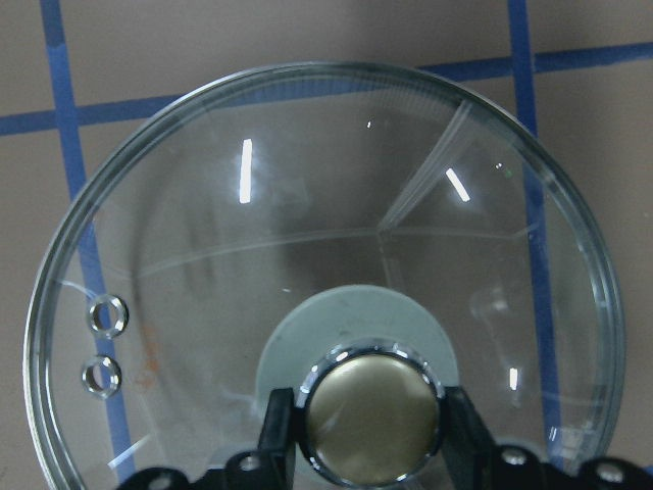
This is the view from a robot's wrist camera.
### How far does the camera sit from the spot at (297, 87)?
23.4 cm

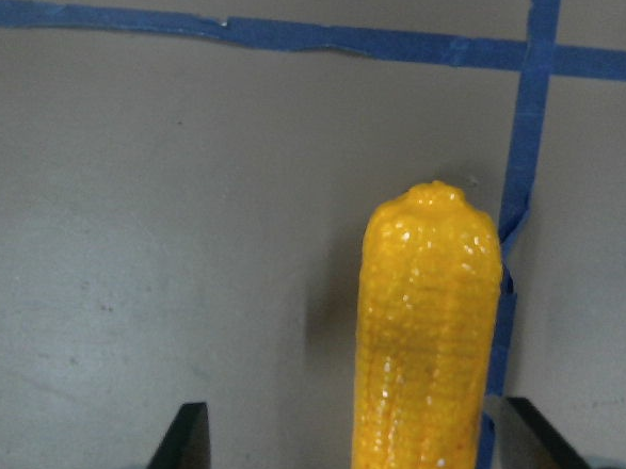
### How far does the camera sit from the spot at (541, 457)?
11.9 cm

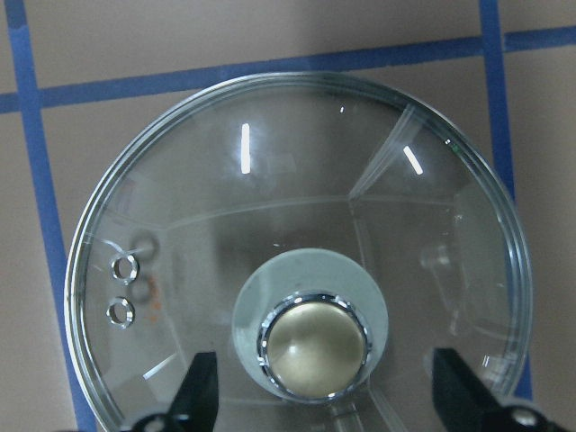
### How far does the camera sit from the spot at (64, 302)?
21.7 cm

